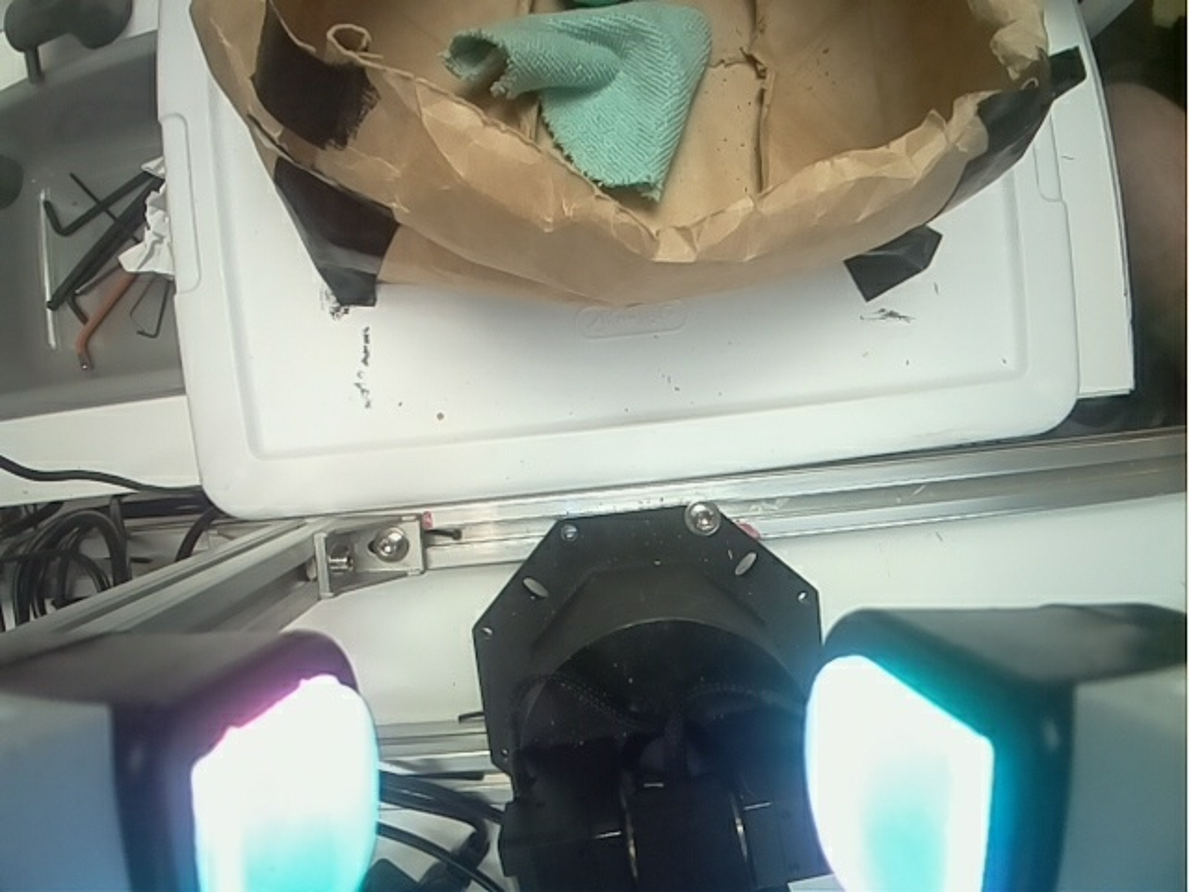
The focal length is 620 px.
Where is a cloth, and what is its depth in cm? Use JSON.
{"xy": [606, 65], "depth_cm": 23.1}
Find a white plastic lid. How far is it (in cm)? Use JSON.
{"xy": [614, 398], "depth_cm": 27.4}
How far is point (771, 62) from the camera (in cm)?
25.6
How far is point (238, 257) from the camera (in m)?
0.280
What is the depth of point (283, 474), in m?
0.283
